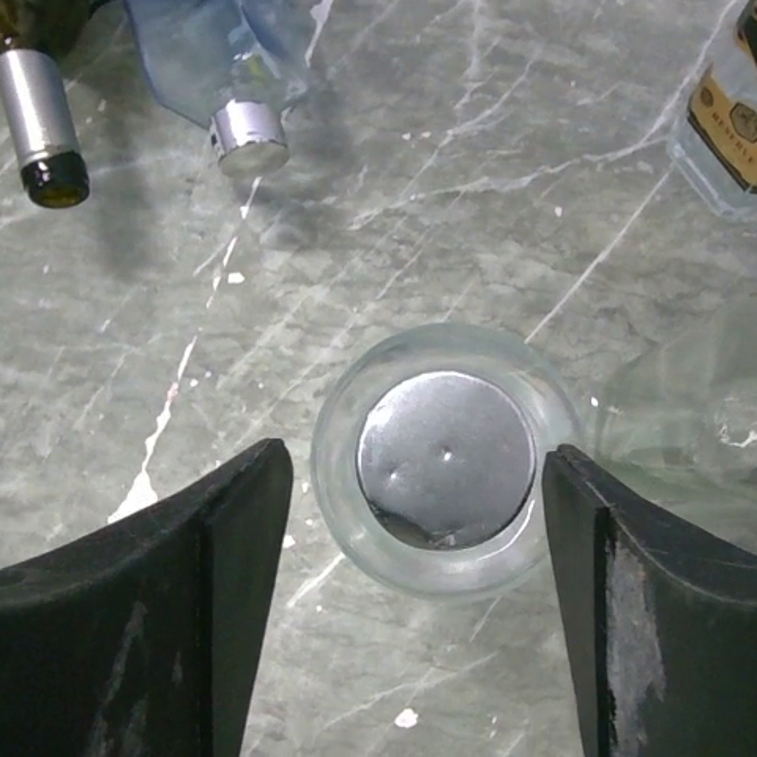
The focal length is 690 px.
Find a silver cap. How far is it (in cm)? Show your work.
Position in the image: (447, 453)
Edges: (357, 460), (535, 460)
Size in the image = 535 - 357 = 178 px
True size ≈ 3.2 cm
Distance = focal length * true size / size in the image = 690 * 3.2 / 178 = 12.4 cm
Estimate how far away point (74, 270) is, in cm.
37.2
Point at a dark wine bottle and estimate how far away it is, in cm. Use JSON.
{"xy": [14, 40], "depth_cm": 32.5}
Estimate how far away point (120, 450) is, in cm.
35.9
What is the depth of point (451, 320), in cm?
36.6
